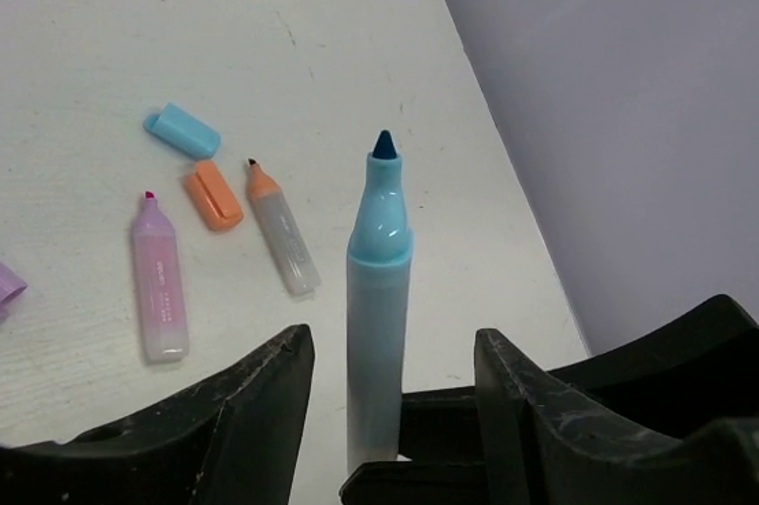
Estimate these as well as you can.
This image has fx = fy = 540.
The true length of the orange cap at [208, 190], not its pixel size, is four centimetres.
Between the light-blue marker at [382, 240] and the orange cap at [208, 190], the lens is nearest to the light-blue marker.
